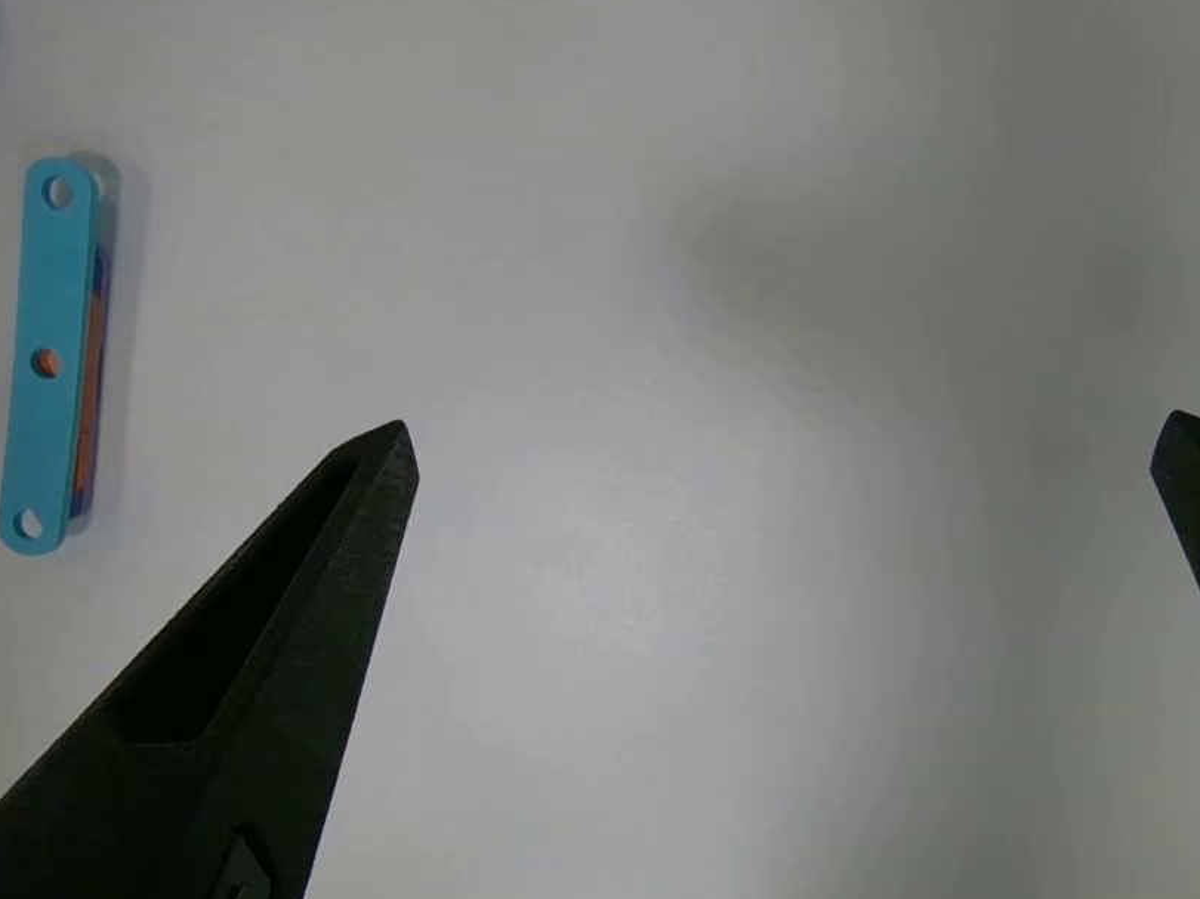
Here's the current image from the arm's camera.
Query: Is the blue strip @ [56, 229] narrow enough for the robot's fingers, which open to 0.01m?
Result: no
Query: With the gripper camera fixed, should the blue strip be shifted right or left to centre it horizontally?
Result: right
